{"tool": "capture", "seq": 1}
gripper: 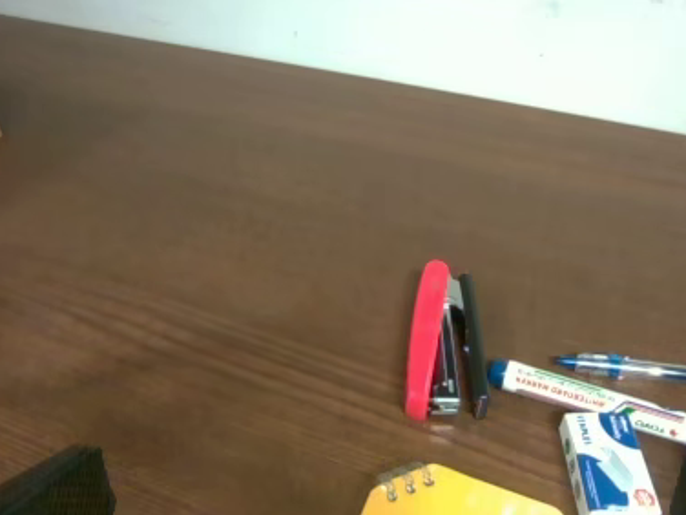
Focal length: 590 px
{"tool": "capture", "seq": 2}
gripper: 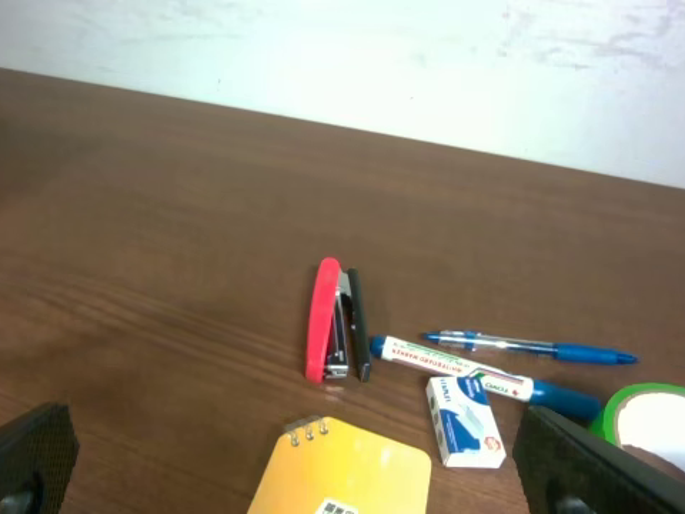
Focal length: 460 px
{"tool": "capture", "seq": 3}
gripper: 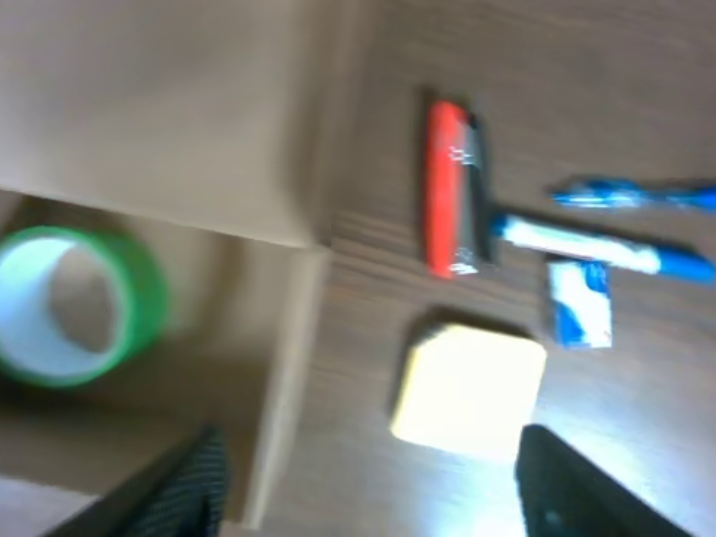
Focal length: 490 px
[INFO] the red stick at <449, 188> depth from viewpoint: 28.6 centimeters
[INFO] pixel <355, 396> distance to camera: 32.1 centimeters
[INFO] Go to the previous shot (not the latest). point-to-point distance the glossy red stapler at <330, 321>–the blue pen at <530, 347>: 13.9 centimeters
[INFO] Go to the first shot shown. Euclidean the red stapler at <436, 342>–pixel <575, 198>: 21.8 centimeters
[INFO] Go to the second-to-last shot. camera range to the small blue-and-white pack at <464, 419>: 26.7 centimeters
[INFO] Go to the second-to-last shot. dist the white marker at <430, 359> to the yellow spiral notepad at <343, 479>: 10.0 centimeters
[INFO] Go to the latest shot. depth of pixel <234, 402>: 32.5 centimeters
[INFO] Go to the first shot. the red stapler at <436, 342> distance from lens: 30.7 centimeters
